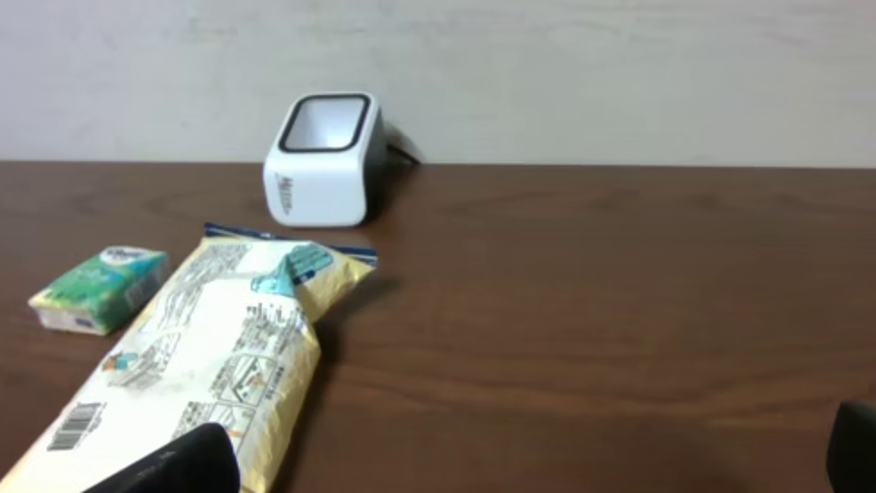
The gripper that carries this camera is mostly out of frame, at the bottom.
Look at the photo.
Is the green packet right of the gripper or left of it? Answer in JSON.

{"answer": "left"}

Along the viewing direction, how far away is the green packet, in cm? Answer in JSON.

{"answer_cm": 37.8}

